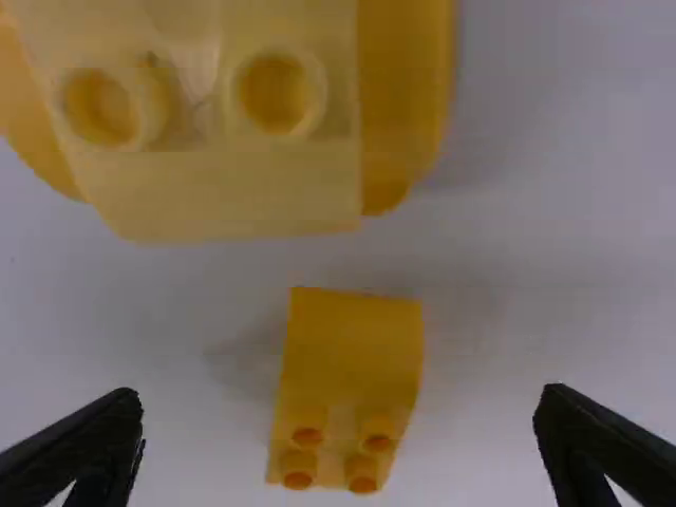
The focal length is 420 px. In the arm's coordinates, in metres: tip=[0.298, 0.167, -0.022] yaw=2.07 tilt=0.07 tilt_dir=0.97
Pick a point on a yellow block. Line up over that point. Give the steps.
Yellow block: at (374, 380)
Where the gripper would land: (342, 410)
Error right in the picture ~ 0.007 m
Error up in the picture ~ 0.009 m
Picture right, in the arm's axes = (cos(yaw), sin(yaw)) = (cos(2.07), sin(2.07)) = (-0.479, 0.878)
Picture up, in the arm's axes = (-sin(yaw), cos(yaw)) = (-0.878, -0.479)
Move = error right * picture right + error up * picture up = 0.007 * (-0.479, 0.878) + 0.009 * (-0.878, -0.479) = (-0.011, 0.002) m
Goal = tip + move = (0.298, 0.167) + (-0.011, 0.002) = (0.287, 0.169) m
Length of the move = sqrt((-0.011)**2 + 0.002**2) = 0.011 m
Lined up already (within 0.02 m)? 0.011 < 0.02, so yes
